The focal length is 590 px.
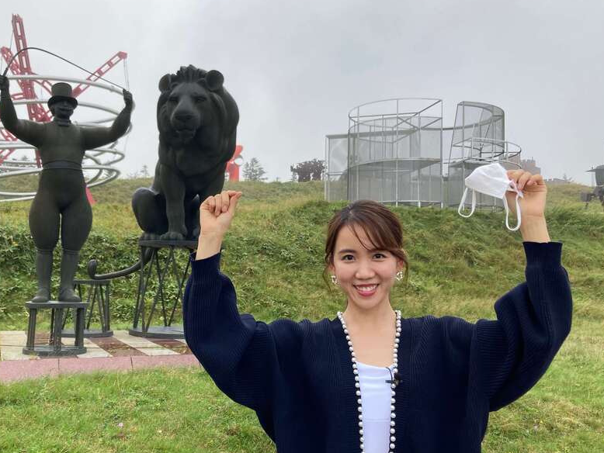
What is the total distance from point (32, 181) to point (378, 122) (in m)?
18.2

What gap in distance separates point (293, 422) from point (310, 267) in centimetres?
982

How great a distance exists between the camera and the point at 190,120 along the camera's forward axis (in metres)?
4.67

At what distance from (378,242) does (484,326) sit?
32 centimetres

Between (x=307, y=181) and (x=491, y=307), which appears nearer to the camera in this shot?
(x=491, y=307)

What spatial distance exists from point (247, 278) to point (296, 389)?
8857 mm

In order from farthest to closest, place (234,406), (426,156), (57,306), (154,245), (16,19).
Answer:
(16,19), (426,156), (154,245), (57,306), (234,406)

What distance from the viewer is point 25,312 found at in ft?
27.1

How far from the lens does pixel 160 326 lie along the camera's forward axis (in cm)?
625

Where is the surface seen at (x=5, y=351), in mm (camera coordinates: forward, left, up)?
(4399, 2270, -961)

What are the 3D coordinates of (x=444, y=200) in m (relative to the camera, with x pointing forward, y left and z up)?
(15.77, -3.72, 0.68)

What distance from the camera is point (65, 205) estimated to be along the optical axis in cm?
463

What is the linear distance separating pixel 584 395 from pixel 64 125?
477 centimetres

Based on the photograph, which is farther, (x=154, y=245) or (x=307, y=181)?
(x=307, y=181)

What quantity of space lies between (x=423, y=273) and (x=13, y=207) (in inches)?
365

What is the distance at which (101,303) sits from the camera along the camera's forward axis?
6015 mm

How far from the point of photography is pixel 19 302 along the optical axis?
27.5 feet

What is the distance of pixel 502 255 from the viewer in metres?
13.3

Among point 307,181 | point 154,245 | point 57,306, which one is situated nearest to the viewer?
point 57,306

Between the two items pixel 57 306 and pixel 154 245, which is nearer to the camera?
pixel 57 306

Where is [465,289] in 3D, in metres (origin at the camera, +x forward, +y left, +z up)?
(11.58, -3.14, -1.22)

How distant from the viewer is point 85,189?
183 inches

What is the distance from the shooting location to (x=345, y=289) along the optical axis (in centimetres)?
153
